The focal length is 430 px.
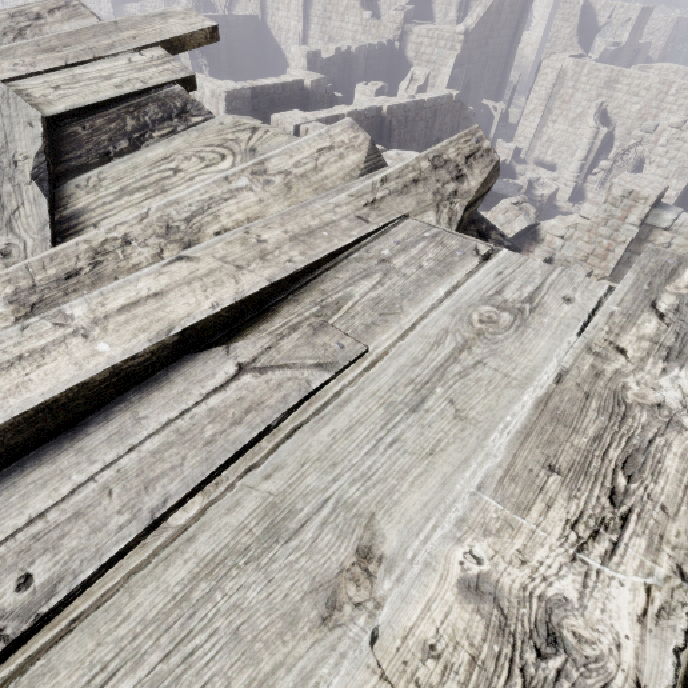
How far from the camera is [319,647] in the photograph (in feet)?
3.50

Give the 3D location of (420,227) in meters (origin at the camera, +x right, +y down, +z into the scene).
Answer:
(0.45, -0.70, 2.54)

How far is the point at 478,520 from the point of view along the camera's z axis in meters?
1.27

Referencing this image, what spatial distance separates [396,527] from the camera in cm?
127

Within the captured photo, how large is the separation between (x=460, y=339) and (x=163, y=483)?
1.26 meters

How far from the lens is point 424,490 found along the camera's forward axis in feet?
4.44

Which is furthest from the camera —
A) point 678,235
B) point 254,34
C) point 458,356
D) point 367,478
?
point 254,34

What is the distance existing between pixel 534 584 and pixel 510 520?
17 centimetres

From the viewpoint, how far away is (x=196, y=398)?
159 centimetres

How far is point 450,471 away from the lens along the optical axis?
1.40m

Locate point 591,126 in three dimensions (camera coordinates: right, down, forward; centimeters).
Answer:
(1403, -1246, 2435)

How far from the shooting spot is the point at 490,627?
1.07 m

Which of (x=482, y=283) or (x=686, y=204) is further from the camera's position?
(x=686, y=204)

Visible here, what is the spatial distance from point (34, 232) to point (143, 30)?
8.55 feet

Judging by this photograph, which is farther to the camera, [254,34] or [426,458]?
[254,34]

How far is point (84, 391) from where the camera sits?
5.02 feet

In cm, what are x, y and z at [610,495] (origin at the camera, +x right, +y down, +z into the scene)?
(78, 44, 131)

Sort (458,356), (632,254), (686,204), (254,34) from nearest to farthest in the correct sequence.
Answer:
(458,356) → (632,254) → (686,204) → (254,34)

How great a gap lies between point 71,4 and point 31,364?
419cm

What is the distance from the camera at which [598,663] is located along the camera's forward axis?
1.01 metres

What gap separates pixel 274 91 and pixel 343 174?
57.3 feet

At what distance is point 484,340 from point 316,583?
1.15 m

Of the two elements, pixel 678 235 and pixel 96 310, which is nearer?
pixel 96 310
